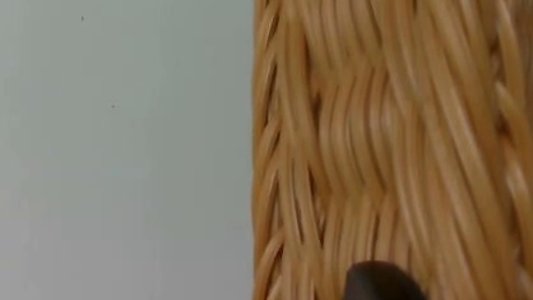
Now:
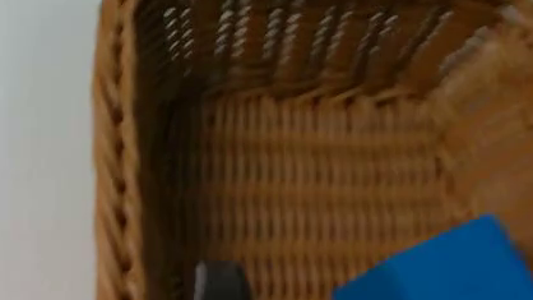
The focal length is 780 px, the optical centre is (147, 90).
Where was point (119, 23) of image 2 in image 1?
out of view
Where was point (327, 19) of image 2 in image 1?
out of view
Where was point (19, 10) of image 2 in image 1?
out of view
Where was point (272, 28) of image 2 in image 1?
out of view
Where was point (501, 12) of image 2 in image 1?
out of view
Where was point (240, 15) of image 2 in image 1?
out of view
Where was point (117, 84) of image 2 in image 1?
out of view
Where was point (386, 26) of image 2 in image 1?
out of view
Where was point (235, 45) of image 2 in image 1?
out of view
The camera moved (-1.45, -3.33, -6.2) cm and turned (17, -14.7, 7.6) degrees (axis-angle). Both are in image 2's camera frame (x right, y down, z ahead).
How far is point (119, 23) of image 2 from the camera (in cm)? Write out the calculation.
Match in image 1: out of view, so can't triangulate
Estimated depth ≈ 30.1 cm
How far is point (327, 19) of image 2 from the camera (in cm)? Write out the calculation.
Match in image 1: out of view, so can't triangulate
Estimated depth ≈ 34.3 cm
